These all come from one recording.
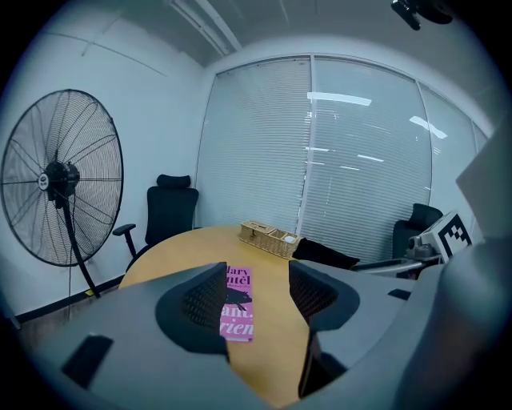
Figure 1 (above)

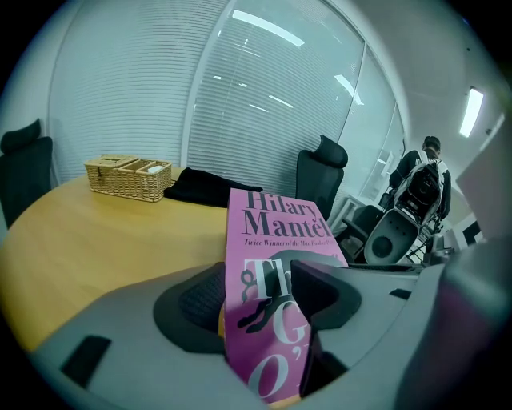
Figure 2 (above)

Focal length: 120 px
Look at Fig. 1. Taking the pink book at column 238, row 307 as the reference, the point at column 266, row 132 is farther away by 62.3 centimeters.
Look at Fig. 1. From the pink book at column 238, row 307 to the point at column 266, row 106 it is 120.8 centimeters.
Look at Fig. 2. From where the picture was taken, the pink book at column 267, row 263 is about 11.1 centimeters away.
